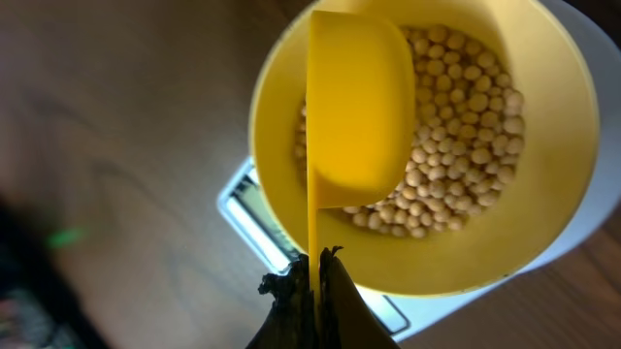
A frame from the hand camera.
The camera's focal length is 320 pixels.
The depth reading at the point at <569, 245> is 0.140 metres.
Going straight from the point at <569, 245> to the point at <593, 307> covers 0.064 metres.
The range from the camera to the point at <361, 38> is 0.088 metres.
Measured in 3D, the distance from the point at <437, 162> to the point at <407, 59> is 0.069 metres.
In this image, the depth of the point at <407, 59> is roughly 0.090 metres.
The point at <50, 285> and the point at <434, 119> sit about 0.444 metres from each other.
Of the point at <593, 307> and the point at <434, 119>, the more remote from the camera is the point at <593, 307>.
